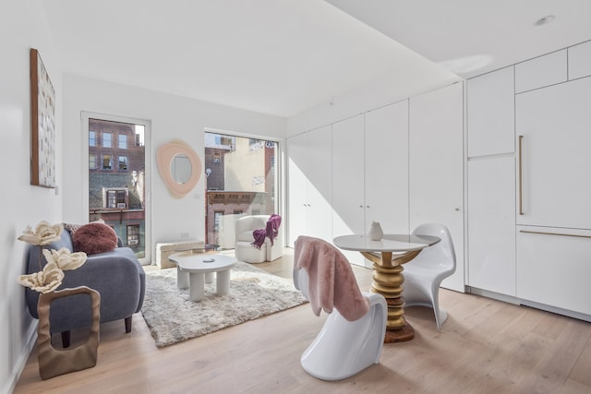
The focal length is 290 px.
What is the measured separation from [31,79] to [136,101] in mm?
2364

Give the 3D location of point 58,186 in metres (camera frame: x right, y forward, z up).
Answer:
(-2.78, 3.39, 0.12)

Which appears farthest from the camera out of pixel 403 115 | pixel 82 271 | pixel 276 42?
pixel 403 115

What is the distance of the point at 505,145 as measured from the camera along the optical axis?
2822 millimetres

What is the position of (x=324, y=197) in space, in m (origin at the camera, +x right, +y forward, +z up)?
(0.49, 4.91, -0.02)

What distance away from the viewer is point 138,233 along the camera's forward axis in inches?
173

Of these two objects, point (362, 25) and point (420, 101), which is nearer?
point (362, 25)

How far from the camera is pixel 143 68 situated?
364 cm

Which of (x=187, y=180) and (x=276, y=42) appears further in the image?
(x=187, y=180)

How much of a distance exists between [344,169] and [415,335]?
273 cm

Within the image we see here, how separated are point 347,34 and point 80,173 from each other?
3.81 meters

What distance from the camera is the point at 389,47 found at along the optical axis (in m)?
3.10

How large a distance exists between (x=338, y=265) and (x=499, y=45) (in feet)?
7.85

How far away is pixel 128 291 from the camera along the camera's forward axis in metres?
2.14

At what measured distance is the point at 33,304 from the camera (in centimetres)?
187

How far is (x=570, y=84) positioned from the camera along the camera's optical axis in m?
2.46

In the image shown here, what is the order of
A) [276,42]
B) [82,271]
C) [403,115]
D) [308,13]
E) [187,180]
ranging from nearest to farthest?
1. [82,271]
2. [308,13]
3. [276,42]
4. [403,115]
5. [187,180]

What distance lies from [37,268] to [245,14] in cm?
250

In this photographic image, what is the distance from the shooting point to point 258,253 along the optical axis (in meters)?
4.44

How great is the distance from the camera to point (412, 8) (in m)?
1.99

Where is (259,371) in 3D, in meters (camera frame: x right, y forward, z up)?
(-0.22, 1.76, -1.07)

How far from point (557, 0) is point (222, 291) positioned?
352cm
